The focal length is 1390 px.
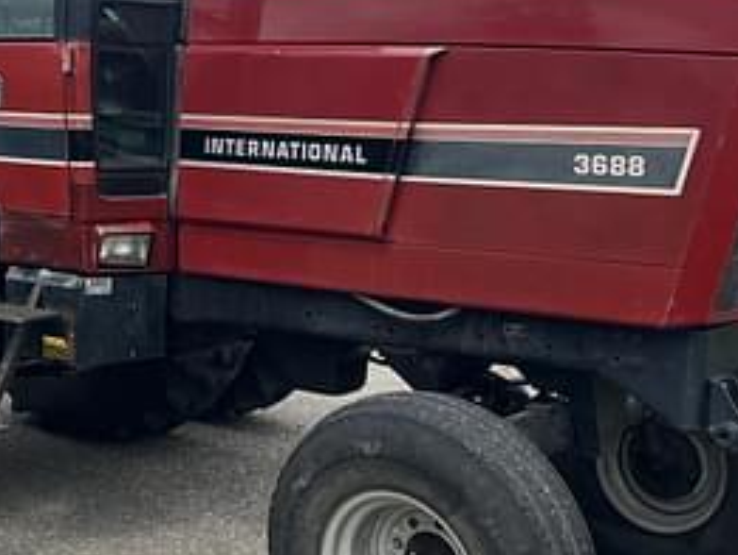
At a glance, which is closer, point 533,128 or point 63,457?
point 533,128

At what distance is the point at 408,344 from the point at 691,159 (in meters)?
0.98

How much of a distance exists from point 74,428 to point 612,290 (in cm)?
290

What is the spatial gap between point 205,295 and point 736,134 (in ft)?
5.54

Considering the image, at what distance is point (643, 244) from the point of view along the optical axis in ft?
11.5

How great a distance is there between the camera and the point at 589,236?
356cm

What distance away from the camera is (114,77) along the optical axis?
4.12m

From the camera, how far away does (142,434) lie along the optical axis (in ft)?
18.8

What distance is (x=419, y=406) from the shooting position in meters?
3.51

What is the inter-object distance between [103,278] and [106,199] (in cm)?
25

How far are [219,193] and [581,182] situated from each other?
1.13m

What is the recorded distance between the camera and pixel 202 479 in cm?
536

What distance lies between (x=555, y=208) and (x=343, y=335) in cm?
83

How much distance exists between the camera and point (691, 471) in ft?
15.4

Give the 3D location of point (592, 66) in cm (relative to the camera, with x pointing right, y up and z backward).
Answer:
(54, 52, -349)

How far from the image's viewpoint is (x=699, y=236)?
347 centimetres

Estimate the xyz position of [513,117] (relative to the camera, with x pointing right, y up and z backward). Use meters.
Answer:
(0.36, 0.41, -3.59)

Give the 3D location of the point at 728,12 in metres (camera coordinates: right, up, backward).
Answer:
(0.84, 0.63, -3.39)

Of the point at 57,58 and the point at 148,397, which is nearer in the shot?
the point at 57,58

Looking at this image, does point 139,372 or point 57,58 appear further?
point 139,372

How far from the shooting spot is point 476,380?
175 inches

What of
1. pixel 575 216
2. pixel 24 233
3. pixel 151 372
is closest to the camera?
pixel 575 216

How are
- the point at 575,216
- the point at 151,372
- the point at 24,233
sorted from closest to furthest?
the point at 575,216 → the point at 24,233 → the point at 151,372
